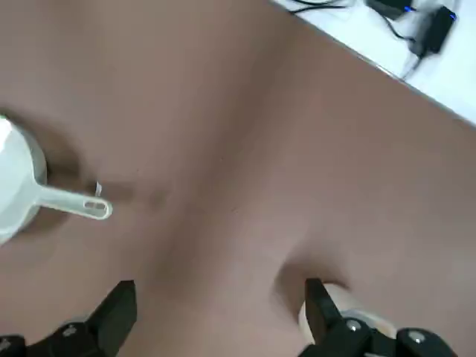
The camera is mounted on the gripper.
Q: Tell me the sideways offset of the dustpan handle at (71, 203) relative to the end effector.
A: left 0.285 m
Q: How far is the paper at (97, 190) displaced sideways from the gripper fingers?
A: left 0.248 m
Q: From the fingertips, how far forward (along the gripper axis) is the paper at (97, 190)?
A: 0.363 m
Q: Approach-axis distance from fingertips to the dustpan handle at (71, 203), please.
A: 0.341 m
